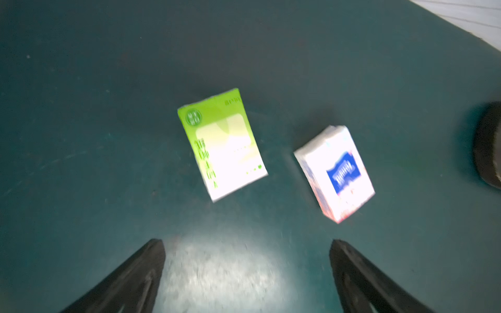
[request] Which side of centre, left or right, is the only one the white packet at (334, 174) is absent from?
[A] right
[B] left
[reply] [B] left
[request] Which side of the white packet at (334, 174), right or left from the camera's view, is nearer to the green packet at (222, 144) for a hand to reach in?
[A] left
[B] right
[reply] [A] left
